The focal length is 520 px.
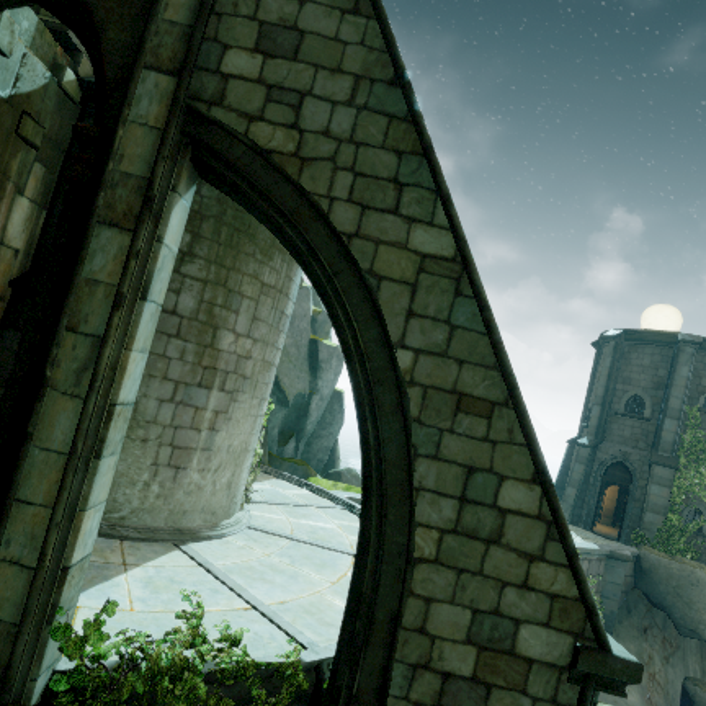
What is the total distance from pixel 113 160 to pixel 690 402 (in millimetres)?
26358

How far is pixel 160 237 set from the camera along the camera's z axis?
4.85 metres

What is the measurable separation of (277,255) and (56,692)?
792 cm

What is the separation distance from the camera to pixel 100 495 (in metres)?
4.92

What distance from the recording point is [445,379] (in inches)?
189

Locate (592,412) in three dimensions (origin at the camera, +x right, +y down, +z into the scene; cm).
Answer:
(1182, 296, 2657)

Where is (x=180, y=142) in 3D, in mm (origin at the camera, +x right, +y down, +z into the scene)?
(-1645, -1993, 4884)

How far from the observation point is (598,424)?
85.5 feet

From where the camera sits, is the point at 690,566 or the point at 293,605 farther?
the point at 690,566

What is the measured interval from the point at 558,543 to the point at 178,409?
6933mm

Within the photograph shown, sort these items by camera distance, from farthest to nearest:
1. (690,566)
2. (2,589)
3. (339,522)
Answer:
1. (690,566)
2. (339,522)
3. (2,589)

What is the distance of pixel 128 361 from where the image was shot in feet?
15.6

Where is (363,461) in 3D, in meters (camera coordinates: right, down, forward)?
(0.09, 1.02, 4.94)

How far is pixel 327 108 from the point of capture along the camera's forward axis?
4912mm

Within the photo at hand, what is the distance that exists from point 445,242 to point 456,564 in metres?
2.91

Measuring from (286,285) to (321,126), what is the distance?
6.46m

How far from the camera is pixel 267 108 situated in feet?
16.0

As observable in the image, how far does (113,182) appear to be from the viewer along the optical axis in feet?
15.4

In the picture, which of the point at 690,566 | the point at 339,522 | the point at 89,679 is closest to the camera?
the point at 89,679

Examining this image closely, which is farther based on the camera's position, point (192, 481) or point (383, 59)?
point (192, 481)

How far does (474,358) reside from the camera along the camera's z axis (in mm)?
4825

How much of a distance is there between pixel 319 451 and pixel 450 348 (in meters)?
19.2

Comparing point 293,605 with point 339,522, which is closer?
point 293,605
